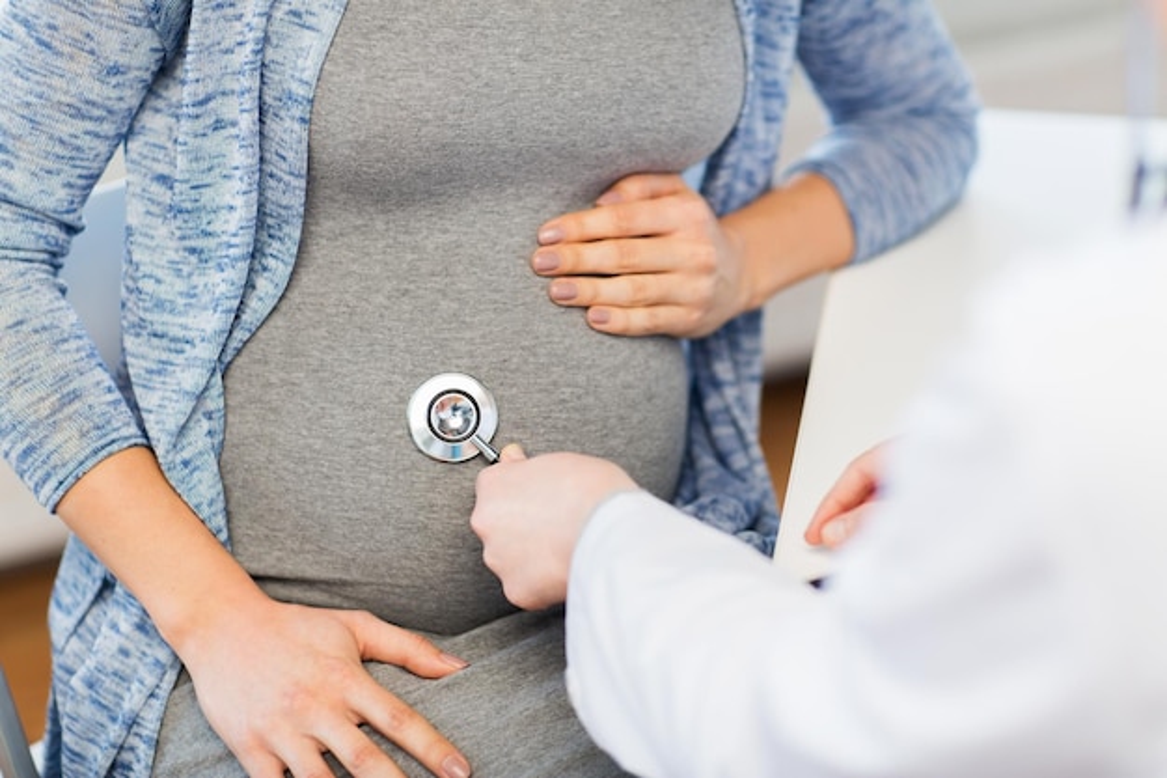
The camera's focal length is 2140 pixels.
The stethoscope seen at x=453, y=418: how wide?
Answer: approximately 1.8 inches
